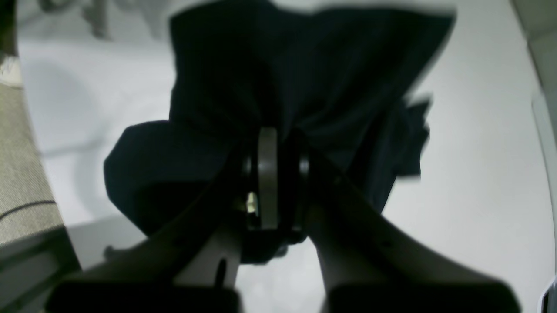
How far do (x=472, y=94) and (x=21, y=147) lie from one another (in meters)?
1.28

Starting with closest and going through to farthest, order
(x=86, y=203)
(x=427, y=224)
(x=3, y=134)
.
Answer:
(x=86, y=203)
(x=427, y=224)
(x=3, y=134)

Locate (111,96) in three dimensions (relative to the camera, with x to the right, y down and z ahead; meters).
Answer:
(-0.181, -0.065, 0.255)

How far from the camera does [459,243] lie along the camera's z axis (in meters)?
0.35

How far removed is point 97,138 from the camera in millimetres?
248

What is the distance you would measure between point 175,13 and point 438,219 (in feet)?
1.47

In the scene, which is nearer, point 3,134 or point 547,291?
point 547,291

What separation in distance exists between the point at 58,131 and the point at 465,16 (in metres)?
0.59

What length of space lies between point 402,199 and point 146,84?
1.183ft

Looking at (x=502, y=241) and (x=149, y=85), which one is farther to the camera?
(x=502, y=241)

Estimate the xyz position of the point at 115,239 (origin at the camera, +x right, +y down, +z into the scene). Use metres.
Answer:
(-0.167, 0.084, 0.241)

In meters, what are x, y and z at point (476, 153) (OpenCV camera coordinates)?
(0.310, -0.006, 0.372)

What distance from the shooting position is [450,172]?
1.178 feet

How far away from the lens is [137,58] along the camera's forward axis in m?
0.27

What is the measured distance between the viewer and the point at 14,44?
0.785ft

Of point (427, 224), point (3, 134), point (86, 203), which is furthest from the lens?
point (3, 134)

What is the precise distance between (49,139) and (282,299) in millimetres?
305

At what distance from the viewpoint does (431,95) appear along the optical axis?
1.196 feet

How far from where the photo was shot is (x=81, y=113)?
24.6cm

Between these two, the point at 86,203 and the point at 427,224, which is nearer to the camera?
the point at 86,203

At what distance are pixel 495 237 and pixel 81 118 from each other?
0.58 meters

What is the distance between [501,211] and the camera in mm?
373

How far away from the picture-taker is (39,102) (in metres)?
0.24
